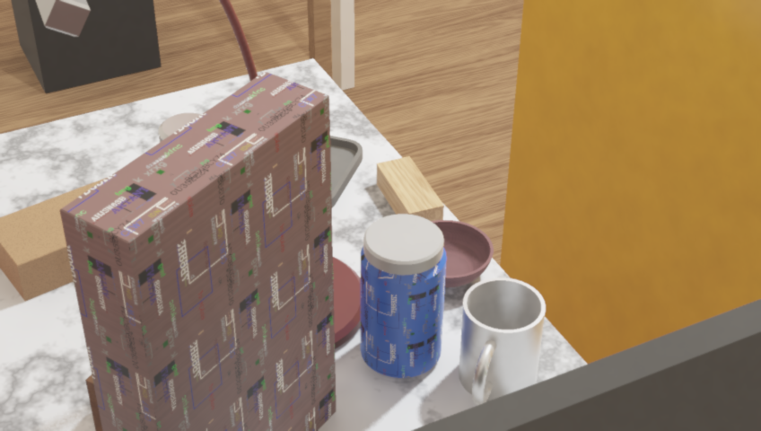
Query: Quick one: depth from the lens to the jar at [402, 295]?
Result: I'd estimate 0.98m.
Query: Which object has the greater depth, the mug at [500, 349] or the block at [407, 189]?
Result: The block is further.
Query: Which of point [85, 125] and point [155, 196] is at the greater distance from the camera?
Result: Point [85, 125] is deeper.
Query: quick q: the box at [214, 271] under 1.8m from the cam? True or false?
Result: true
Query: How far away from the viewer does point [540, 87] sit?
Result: Somewhere near 1.63m.
